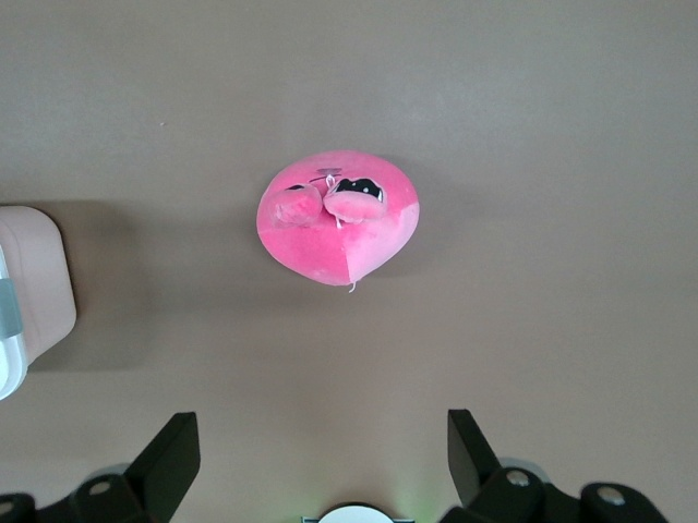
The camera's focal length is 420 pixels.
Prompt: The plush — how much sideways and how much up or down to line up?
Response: 1 millimetre to the right, 79 millimetres up

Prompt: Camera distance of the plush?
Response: about 381 millimetres

